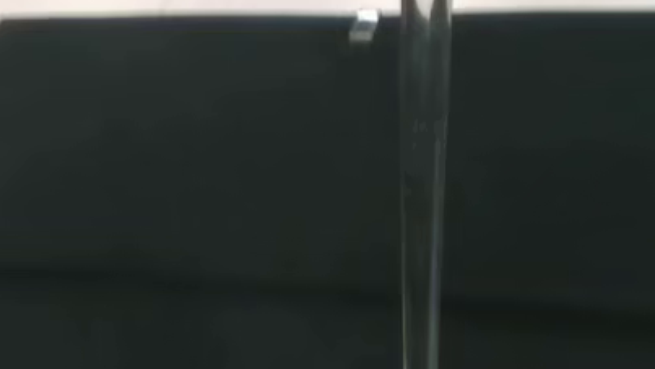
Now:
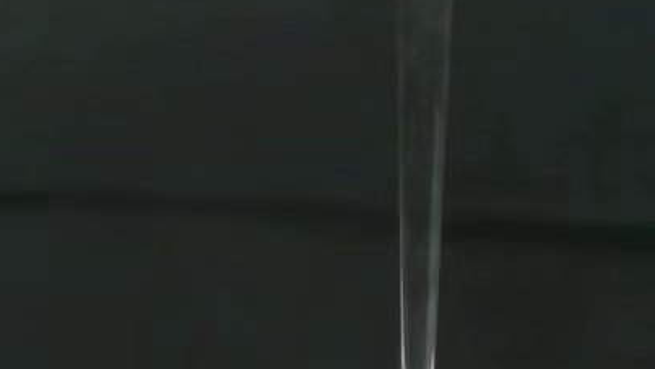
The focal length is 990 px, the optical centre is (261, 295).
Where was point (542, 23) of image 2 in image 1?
[578, 109]
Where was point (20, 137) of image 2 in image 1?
[81, 217]
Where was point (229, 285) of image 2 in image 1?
[283, 363]
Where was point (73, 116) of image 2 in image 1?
[131, 197]
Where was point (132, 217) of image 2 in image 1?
[189, 296]
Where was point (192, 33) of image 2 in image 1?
[242, 117]
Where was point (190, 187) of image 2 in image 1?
[244, 267]
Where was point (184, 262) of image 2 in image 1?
[239, 341]
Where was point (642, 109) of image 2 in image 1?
out of view
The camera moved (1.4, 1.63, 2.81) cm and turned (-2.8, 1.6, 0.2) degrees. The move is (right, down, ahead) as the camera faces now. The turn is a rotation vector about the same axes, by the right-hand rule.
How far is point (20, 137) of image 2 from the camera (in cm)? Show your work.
In image 1: (81, 217)
Lens distortion: small
With the camera's turn undone = (81, 217) rotated by (2.8, -1.6, -0.2) degrees = (51, 168)
Shift in x = 51 − 20 = 31 px
Pixels from centre = 51 − 261 = -210 px
Depth = (focal length × move right − pixels from centre × move ahead) / shift = (990 × 1.4 − (-210) × 2.81) / 31 = (1386 − (-590.1)) / 31 = 1976.1 / 31 = 63.7 cm
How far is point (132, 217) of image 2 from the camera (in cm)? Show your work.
In image 1: (189, 296)
Lens distortion: small
With the camera's turn undone = (189, 296) rotated by (2.8, -1.6, -0.2) degrees = (161, 248)
Shift in y = 248 − 217 = 31 px
Pixels from centre = 248 − 295 = -47 px
Depth = (focal length × move down − pixels from centre × move ahead) / shift = (990 × 1.63 − (-47) × 2.81) / 31 = (1613.7 − (-132.07)) / 31 = 1745.77 / 31 = 56.3 cm
